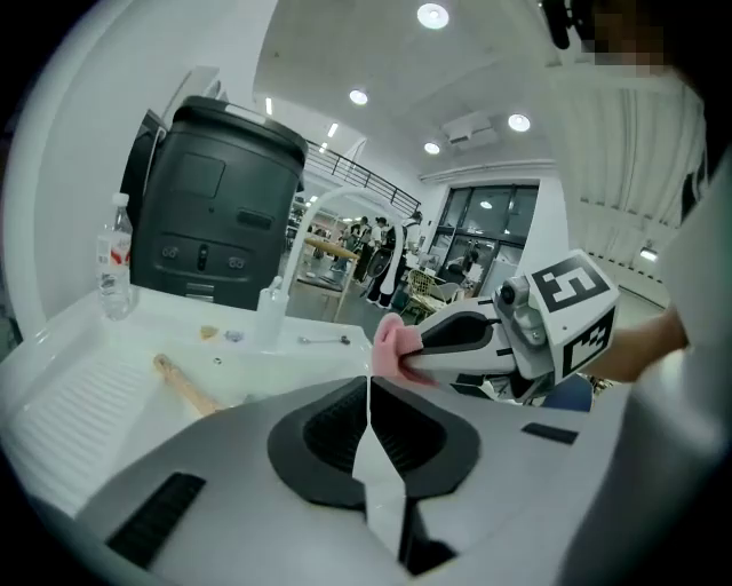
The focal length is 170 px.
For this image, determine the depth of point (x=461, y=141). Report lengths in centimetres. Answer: Somewhere near 354.1 centimetres.
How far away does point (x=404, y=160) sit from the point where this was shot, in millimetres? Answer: The depth is 5510 millimetres.
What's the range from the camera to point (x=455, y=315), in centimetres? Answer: I'd say 17.5 centimetres.
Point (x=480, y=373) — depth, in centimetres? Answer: It's about 11.8 centimetres away.
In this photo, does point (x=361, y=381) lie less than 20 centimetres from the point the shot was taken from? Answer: Yes.
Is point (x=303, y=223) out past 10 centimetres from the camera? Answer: Yes.
